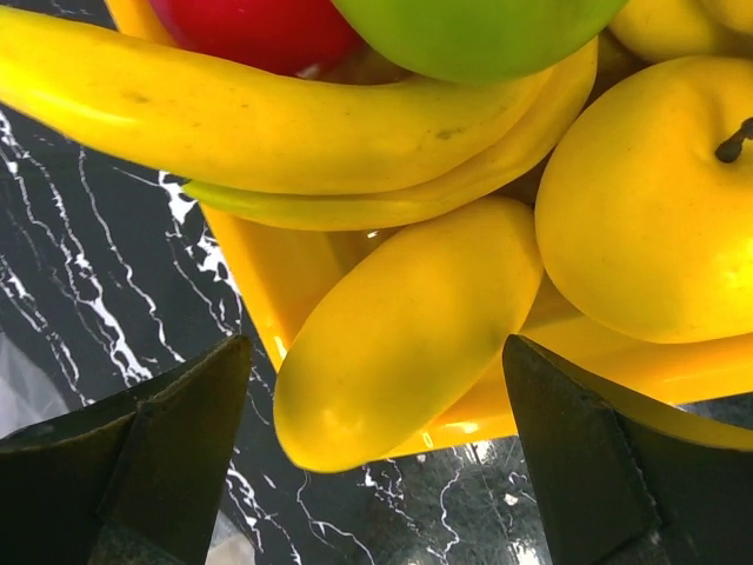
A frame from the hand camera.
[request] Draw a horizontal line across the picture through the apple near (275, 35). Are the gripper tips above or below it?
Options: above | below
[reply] below
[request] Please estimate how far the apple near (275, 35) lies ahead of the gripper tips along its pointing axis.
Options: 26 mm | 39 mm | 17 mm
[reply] 39 mm
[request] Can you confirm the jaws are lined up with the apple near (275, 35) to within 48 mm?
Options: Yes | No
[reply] No
